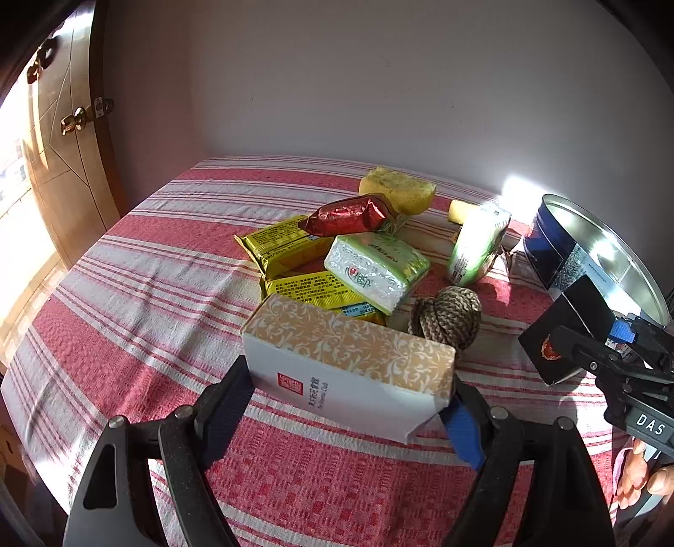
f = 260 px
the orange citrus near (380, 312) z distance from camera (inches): Not in view
